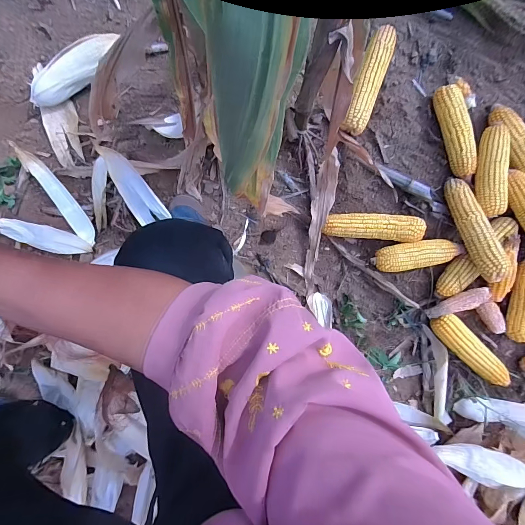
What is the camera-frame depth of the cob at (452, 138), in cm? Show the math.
Edge pixels: (443, 85), (469, 181)
Real size parallel to the image plane ≈ 21.1 cm
Size in pixels = √((469 − 443)² + (181 − 85)²) = 99 px
Focal length ≈ 330 px
Depth = focal length × real size / size in pixels = 330 × 21.1 / 99 = 70.3 cm
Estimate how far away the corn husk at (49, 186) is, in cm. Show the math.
Edge pixels: (13, 142), (93, 246)
Real size parallel to the image plane ≈ 27.7 cm
Size in pixels = √((93 − 13)² + (246 − 142)²) = 131 px
Depth = focal length × real size / size in pixels = 330 × 27.7 / 131 = 69.8 cm
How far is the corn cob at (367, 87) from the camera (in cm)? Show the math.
Edge pixels: (390, 24), (349, 134)
Real size parallel to the image plane ≈ 24.4 cm
Size in pixels = √((390 − 349)² + (134 − 24)²) = 117 px
Depth = focal length × real size / size in pixels = 330 × 24.4 / 117 = 68.8 cm
